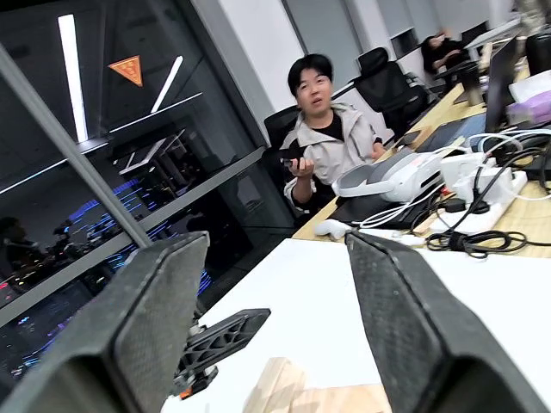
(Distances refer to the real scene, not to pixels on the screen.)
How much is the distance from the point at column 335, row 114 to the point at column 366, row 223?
Roughly 748 mm
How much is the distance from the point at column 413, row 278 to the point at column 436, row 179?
Roughly 685 mm
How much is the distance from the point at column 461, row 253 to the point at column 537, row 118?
Roughly 584 mm
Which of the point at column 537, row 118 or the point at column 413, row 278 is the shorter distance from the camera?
The point at column 413, row 278
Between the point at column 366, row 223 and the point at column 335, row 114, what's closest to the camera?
The point at column 366, row 223
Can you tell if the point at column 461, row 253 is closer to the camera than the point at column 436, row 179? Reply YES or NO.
YES
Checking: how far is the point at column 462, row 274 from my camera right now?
Roughly 423 mm
